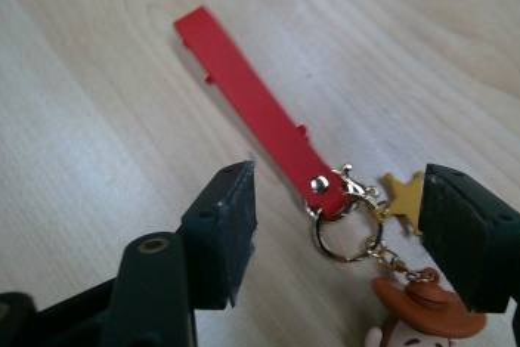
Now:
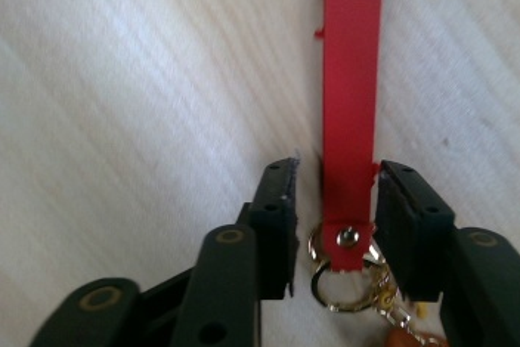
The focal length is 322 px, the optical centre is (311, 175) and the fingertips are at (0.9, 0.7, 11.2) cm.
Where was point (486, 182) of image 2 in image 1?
[425, 138]
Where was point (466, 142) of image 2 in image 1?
[401, 110]
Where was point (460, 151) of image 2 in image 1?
[398, 116]
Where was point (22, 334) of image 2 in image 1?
out of view
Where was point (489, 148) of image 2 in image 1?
[419, 113]
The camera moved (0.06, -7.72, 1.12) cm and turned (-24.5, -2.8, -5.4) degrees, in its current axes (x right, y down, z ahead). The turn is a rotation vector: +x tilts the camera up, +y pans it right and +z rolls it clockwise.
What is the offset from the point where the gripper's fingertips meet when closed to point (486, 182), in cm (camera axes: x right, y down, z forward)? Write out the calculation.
Same point in image 1: (425, 138)
Lens distortion: small
With the camera's turn undone = (425, 138) rotated by (24.5, 2.8, 5.4) degrees = (473, -6)
Parallax in y = -6 - 182 = -188 px
Pixels from centre = -6 - 175 = -181 px
Depth = (focal length × move down - pixels from centre × move ahead) / parallax = (322 × (-7.72) - (-181) × 1.12) / (-188) = (-2485.84 - (-202.72)) / (-188) = -2283.12 / (-188) = 12.1 cm
Right of the camera = (x - centre x) × depth / focal length = (486 - 311) × 12.1 / 322 = 6.6 cm
Down from the camera = (y - centre y) × depth / focal length = (182 - 175) × 12.1 / 322 = 0.3 cm
From the fingertips = (right, down, depth) - fingertips = (6.6, 0.3, 12.1) - (0.9, 0.7, 11.2) = (5.7, -0.4, 0.9) cm
Between the fingers? no
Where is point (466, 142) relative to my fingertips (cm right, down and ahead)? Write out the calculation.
Same point in image 1: (401, 110)
Lens distortion: small
With the camera's turn undone = (401, 110) rotated by (24.5, 2.8, 5.4) degrees = (453, -48)
Parallax in y = -48 - 142 = -190 px
Pixels from centre = -48 - 175 = -223 px
Depth = (focal length × move down - pixels from centre × move ahead) / parallax = (322 × (-7.72) - (-223) × 1.12) / (-190) = (-2485.84 - (-249.76)) / (-190) = -2236.08 / (-190) = 11.8 cm
Right of the camera = (x - centre x) × depth / focal length = (466 - 311) × 11.8 / 322 = 5.7 cm
Down from the camera = (y - centre y) × depth / focal length = (142 - 175) × 11.8 / 322 = -1.2 cm
From the fingertips = (right, down, depth) - fingertips = (5.7, -1.2, 11.8) - (0.9, 0.7, 11.2) = (4.8, -1.9, 0.6) cm
Between the fingers? maybe
